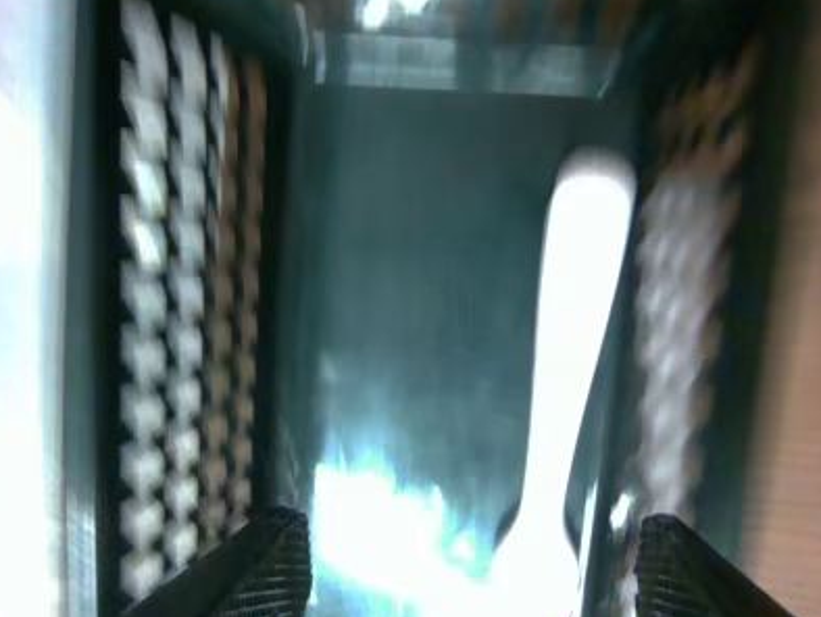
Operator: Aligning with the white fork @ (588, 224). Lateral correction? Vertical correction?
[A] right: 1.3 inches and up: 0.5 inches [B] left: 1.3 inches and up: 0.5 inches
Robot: A
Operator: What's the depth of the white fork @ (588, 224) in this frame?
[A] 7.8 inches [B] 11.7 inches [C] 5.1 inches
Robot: A
